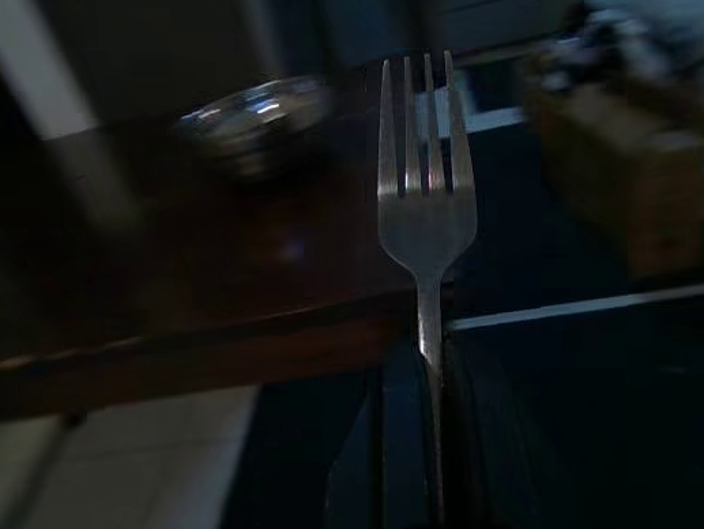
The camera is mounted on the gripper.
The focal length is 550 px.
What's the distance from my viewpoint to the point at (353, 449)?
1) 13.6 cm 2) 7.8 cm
2) 7.8 cm
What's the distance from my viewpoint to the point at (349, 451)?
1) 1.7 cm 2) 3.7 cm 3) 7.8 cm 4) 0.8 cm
3) 7.8 cm
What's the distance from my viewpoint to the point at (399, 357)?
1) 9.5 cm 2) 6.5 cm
1) 9.5 cm
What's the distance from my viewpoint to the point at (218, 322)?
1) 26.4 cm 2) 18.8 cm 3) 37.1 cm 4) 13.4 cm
3) 37.1 cm
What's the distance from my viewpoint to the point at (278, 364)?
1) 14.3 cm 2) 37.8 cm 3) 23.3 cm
2) 37.8 cm
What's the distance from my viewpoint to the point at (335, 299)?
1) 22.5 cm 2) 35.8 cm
2) 35.8 cm
